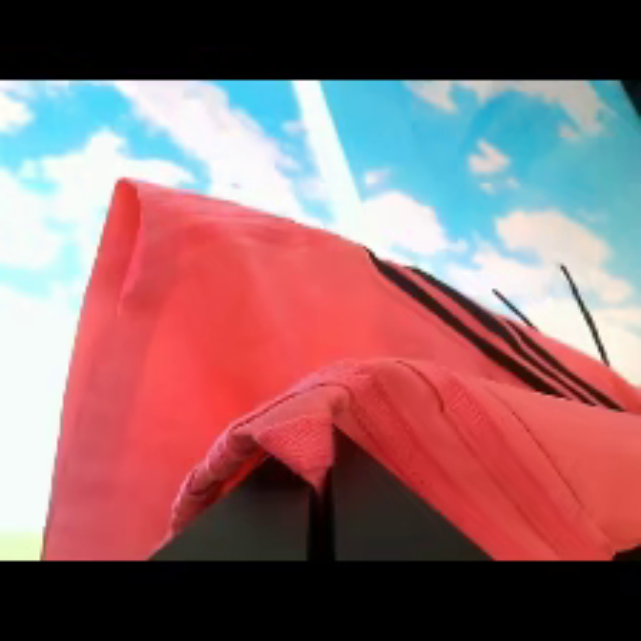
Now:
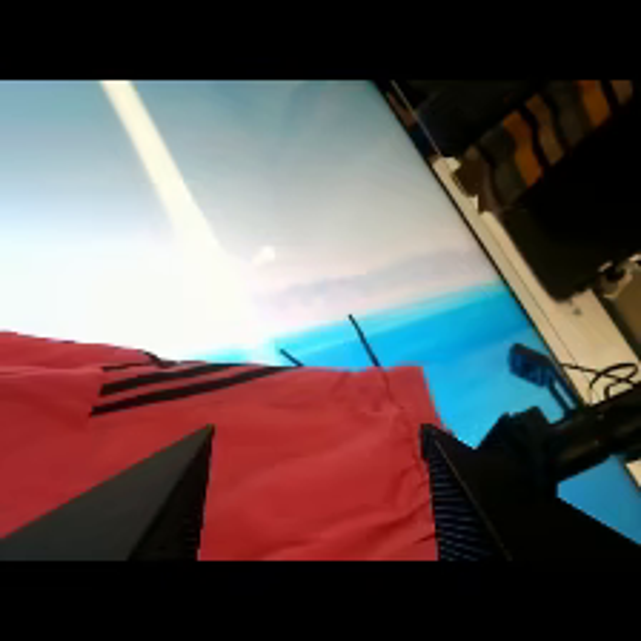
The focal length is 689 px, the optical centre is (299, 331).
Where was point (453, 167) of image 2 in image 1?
out of view
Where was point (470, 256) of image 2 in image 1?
out of view
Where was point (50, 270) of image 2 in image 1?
[261, 129]
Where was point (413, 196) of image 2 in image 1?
out of view
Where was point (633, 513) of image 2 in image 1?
out of view
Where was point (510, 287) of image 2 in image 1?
out of view
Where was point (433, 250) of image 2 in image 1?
out of view
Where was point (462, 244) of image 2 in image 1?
out of view
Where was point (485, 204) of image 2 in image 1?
out of view
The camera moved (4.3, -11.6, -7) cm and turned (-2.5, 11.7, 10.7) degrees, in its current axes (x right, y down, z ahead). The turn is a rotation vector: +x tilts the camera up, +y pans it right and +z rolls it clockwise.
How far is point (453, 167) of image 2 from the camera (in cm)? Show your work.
Match in image 1: out of view, so can't triangulate
Estimated depth ≈ 109.3 cm
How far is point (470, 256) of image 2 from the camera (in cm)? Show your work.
Match in image 1: out of view, so can't triangulate
Estimated depth ≈ 99.4 cm
